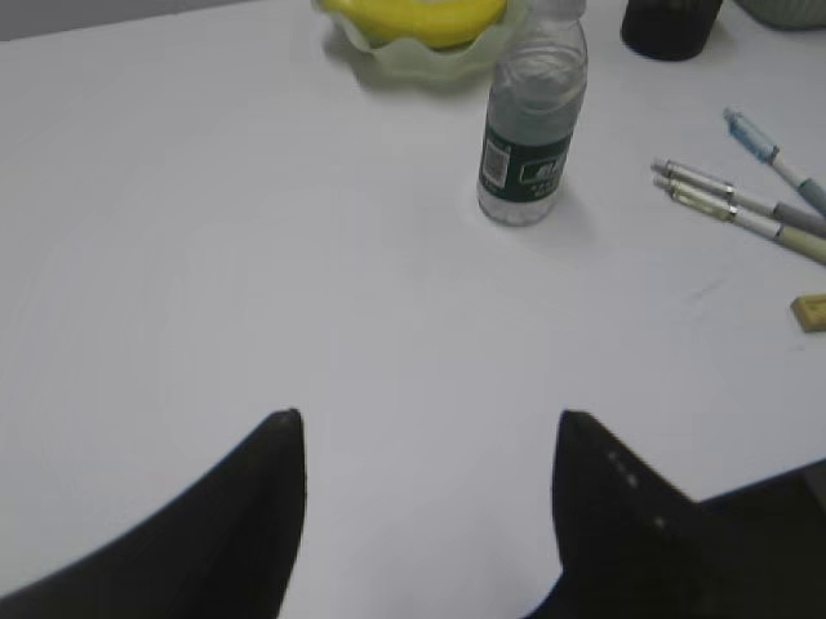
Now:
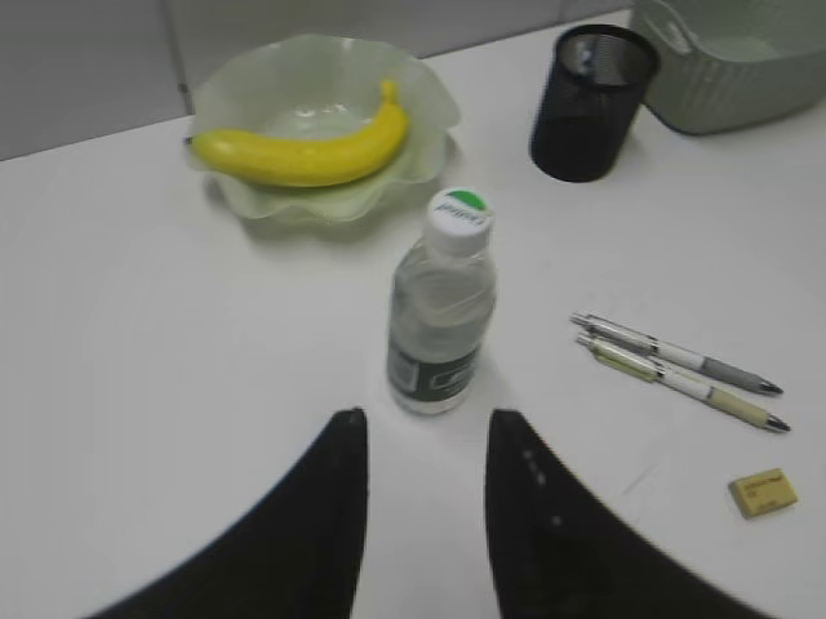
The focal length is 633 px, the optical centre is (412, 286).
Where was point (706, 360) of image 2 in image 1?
[779, 205]
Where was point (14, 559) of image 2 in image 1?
[150, 290]
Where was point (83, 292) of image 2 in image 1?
[214, 112]
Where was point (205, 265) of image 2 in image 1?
[318, 101]
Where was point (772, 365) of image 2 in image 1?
out of view
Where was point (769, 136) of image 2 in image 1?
out of view
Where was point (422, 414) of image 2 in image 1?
[508, 224]
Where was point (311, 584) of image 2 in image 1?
on the gripper
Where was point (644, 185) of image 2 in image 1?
[732, 69]
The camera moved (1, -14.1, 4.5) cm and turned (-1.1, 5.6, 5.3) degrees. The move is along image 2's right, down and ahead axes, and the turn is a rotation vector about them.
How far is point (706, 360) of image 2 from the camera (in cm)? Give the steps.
In image 1: (779, 205)
Lens distortion: small
Without the rotation = (779, 205) rotated by (1.1, -5.6, -5.3) degrees = (693, 168)
Parallax in y = 168 − 360 = -192 px
Pixels from centre = 168 − 286 = -118 px
Depth = (focal length × move down − pixels from centre × move ahead) / parallax = (633 × (-14.1) − (-118) × 4.5) / (-192) = (-8925.3 − (-531)) / (-192) = -8394.3 / (-192) = 43.7 cm
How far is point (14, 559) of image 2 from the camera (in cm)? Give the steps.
In image 1: (150, 290)
Lens distortion: small
Without the rotation = (150, 290) rotated by (1.1, -5.6, -5.3) degrees = (75, 306)
Parallax in y = 306 − 559 = -253 px
Pixels from centre = 306 − 286 = 20 px
Depth = (focal length × move down − pixels from centre × move ahead) / parallax = (633 × (-14.1) − 20 × 4.5) / (-253) = (-8925.3 − 90) / (-253) = -9015.3 / (-253) = 35.6 cm
